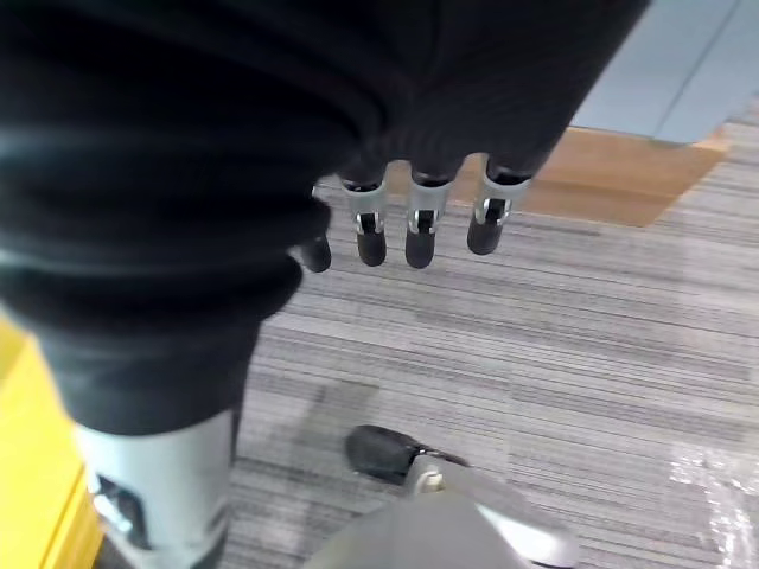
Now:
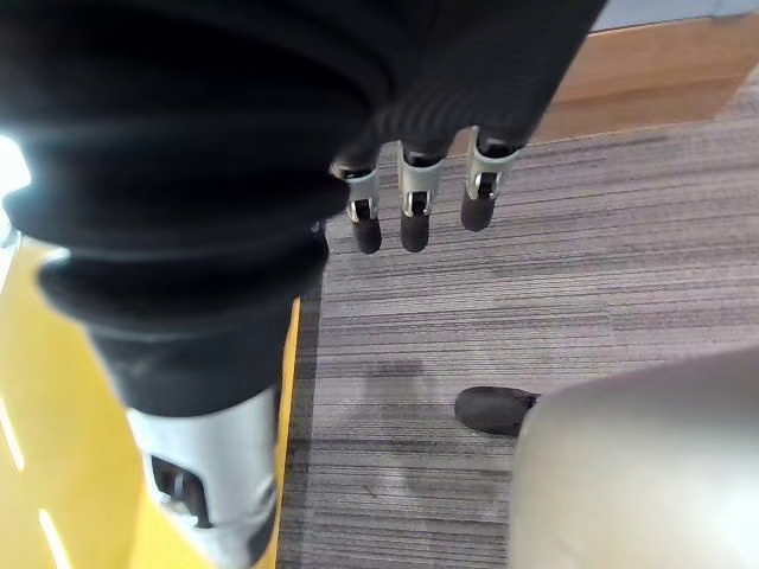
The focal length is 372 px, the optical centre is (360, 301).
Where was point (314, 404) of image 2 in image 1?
hidden
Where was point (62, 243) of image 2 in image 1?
on the gripper
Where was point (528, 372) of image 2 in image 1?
[424, 421]
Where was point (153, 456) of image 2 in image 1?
on the gripper
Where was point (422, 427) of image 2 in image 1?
[308, 455]
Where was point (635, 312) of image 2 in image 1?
[534, 386]
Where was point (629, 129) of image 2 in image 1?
[569, 218]
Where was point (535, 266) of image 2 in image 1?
[456, 320]
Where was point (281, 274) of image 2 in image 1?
on the gripper
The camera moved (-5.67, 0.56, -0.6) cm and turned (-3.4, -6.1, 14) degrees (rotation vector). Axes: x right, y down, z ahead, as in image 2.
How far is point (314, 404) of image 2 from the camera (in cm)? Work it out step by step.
In image 1: hidden, so can't triangulate
Estimated depth ≈ 58.4 cm
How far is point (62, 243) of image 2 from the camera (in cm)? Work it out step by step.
In image 1: it moves with the camera, so can't triangulate
Estimated depth ≈ 4.7 cm
